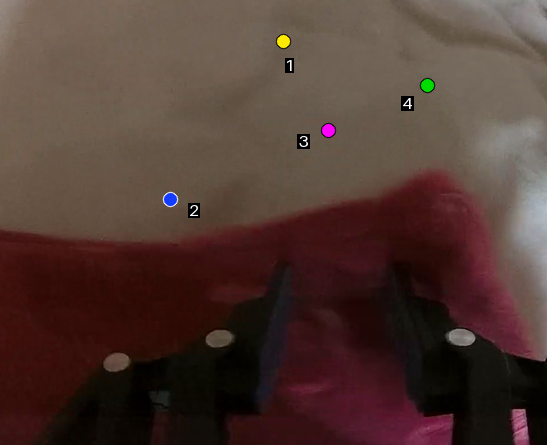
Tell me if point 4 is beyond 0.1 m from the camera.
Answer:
Yep.
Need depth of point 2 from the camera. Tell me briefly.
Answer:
About 0.219 m from the camera.
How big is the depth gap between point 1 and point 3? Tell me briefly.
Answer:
0.045 m, approximately.
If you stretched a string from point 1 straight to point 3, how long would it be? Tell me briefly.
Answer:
They're about 0.098 m apart.
